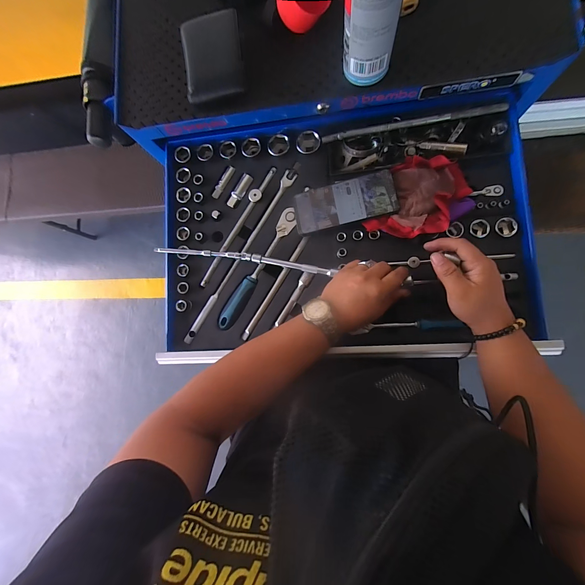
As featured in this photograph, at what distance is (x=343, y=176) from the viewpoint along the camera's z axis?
464 millimetres

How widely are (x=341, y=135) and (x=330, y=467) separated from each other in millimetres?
470

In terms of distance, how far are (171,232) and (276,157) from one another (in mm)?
231

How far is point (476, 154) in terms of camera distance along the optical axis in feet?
1.430

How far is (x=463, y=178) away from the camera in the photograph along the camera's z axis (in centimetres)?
42.8

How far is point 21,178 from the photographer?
111.3cm

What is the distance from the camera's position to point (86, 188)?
1.218 m

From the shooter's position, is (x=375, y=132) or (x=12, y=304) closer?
(x=375, y=132)

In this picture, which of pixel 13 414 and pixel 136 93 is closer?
pixel 136 93

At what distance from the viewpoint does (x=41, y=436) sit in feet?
5.027

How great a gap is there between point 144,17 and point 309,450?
0.671 meters

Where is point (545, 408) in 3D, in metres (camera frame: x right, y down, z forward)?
(0.292, 0.134, 0.314)

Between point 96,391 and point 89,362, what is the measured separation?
163mm

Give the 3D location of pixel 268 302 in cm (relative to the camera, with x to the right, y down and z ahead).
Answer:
(-4.2, 1.6, 47.4)

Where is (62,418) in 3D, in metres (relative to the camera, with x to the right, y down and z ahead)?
(-1.285, 0.706, 1.546)

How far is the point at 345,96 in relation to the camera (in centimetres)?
41.1

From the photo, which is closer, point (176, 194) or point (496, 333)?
point (496, 333)

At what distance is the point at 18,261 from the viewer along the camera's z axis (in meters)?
1.587

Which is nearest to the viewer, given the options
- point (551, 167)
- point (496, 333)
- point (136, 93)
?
point (496, 333)

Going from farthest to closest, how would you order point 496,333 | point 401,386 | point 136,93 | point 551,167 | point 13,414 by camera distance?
point 13,414, point 551,167, point 136,93, point 496,333, point 401,386

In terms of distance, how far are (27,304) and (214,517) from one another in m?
2.030

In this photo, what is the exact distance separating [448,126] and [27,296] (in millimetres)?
2129

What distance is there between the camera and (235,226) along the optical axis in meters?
0.489
